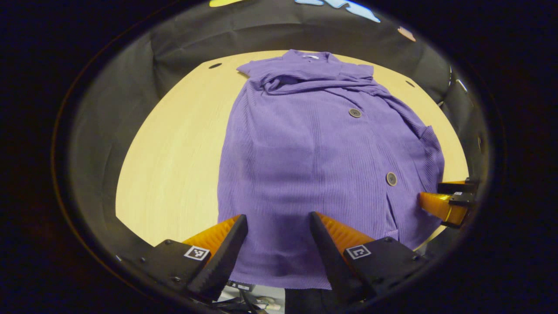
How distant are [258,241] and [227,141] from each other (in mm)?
163

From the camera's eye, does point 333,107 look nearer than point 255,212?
No

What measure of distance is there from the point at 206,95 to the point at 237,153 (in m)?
0.24

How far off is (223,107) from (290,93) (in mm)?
139

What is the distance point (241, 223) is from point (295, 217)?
0.203ft

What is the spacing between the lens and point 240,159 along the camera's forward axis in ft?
0.60

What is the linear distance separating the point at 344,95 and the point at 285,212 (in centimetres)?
25.7

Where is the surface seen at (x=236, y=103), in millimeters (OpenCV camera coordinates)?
(-80, -122, 235)

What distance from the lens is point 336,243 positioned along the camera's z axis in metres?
0.09

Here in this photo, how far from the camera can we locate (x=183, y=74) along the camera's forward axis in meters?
0.60

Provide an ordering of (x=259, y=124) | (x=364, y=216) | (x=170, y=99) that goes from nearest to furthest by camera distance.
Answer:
(x=364, y=216) → (x=259, y=124) → (x=170, y=99)

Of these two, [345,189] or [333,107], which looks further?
[333,107]

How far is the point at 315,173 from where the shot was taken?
6.66 inches

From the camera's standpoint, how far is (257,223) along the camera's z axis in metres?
0.15

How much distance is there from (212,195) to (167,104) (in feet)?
1.29

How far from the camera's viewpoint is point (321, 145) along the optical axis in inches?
7.20

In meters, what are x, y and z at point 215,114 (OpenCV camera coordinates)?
(-0.125, -0.102, 0.242)

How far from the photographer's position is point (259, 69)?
0.29 meters

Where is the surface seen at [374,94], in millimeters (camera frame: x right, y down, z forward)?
(219, -172, 231)

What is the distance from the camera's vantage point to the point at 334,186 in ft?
0.52

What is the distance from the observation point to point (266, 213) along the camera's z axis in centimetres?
15.2

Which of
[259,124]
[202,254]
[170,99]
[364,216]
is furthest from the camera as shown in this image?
[170,99]

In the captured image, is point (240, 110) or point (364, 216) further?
point (240, 110)
